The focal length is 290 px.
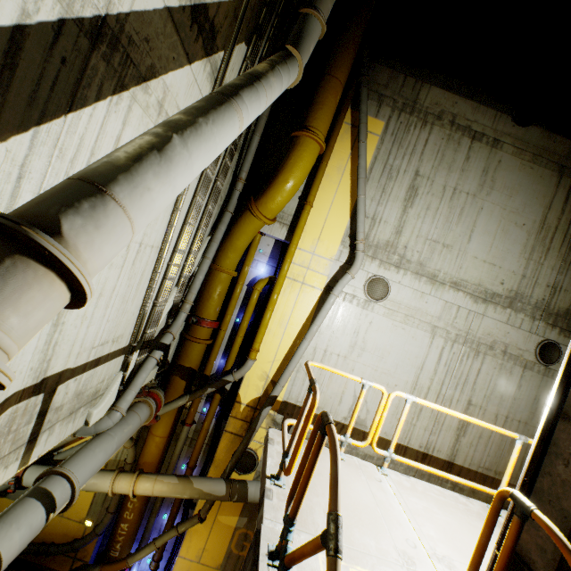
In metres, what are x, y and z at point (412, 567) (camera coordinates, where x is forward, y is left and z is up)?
(3.01, -1.34, -2.98)

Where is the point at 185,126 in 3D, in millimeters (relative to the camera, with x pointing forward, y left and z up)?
(2434, 856, 1357)

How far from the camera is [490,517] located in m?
2.58

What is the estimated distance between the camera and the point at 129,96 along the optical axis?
322 cm

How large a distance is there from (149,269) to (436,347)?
8.25 m

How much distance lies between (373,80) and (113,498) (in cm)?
1456

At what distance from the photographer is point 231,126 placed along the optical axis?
3002 millimetres

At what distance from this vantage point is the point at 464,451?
8812 mm

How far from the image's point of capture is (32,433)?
12.1 feet

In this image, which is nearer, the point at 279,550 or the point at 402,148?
the point at 279,550

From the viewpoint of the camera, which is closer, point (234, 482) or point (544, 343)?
point (234, 482)

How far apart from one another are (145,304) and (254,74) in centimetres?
419

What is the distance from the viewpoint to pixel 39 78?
2230 mm

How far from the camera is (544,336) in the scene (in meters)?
8.84

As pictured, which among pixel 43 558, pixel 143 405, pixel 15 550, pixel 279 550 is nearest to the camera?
pixel 279 550

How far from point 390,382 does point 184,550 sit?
8.03 metres

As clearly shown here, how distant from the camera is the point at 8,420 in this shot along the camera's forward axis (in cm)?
320

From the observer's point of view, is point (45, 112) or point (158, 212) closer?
point (158, 212)

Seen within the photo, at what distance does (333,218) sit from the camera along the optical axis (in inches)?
340

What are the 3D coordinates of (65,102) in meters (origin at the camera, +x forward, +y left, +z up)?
(2.50, 1.93, 1.61)

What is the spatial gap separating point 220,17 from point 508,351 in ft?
36.0

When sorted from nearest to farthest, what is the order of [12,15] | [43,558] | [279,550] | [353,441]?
[12,15]
[279,550]
[353,441]
[43,558]

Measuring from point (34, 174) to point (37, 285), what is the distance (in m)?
1.77
